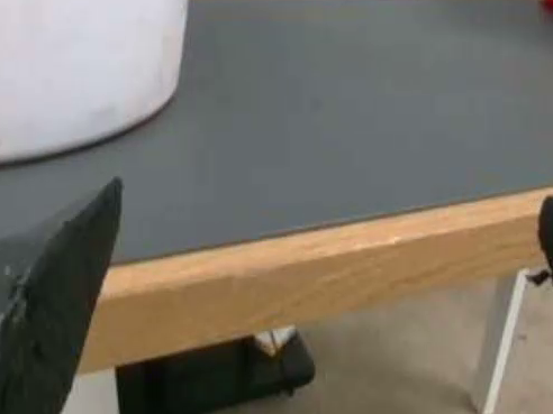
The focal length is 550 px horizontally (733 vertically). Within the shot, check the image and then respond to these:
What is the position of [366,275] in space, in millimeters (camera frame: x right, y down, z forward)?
(43, 24, 258)

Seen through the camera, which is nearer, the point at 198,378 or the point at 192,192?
the point at 192,192

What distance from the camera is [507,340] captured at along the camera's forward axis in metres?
1.21

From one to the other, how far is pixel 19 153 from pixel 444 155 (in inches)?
8.84

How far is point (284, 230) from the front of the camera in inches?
9.71

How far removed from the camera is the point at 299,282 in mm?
247

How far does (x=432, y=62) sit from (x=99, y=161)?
0.27 m

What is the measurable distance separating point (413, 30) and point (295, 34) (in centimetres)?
11.4

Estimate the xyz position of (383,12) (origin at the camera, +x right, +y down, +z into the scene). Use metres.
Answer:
(0.109, -0.147, 0.554)

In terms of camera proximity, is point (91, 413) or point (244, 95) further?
point (91, 413)

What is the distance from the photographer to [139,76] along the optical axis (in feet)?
0.97

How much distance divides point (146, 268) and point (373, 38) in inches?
12.41

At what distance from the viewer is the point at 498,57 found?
453 mm

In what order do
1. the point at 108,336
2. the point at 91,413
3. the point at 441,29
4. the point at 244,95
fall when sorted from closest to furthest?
the point at 108,336 → the point at 244,95 → the point at 441,29 → the point at 91,413

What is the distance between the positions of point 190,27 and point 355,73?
0.16 m

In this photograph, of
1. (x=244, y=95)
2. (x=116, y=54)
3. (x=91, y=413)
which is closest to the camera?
(x=116, y=54)

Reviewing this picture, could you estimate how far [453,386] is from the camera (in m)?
1.33

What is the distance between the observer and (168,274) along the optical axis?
0.23 m

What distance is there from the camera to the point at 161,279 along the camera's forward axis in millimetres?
224

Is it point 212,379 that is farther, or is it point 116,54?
point 212,379

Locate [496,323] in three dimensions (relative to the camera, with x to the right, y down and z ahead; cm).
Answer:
(49.4, 19.7, 121.7)

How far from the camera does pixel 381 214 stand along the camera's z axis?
0.26 meters

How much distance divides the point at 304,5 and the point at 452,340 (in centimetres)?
108.6
